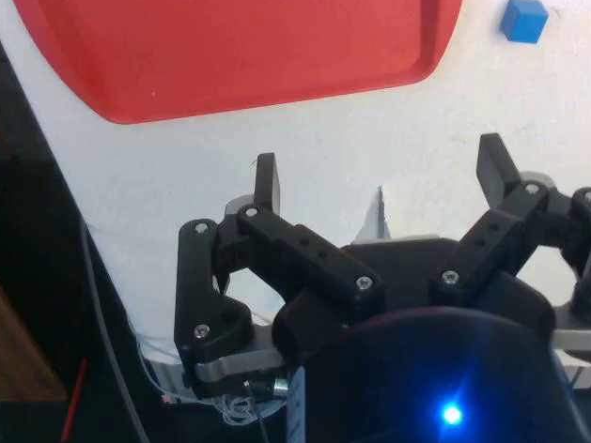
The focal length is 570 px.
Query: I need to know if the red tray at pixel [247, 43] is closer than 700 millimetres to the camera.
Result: Yes.
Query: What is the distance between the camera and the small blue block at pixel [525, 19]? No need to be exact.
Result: About 521 millimetres.
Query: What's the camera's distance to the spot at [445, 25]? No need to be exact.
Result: Estimated at 530 millimetres.
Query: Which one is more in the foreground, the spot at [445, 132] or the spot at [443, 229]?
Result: The spot at [445, 132] is closer.
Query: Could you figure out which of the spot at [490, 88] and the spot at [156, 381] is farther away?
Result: Looks like the spot at [156, 381].
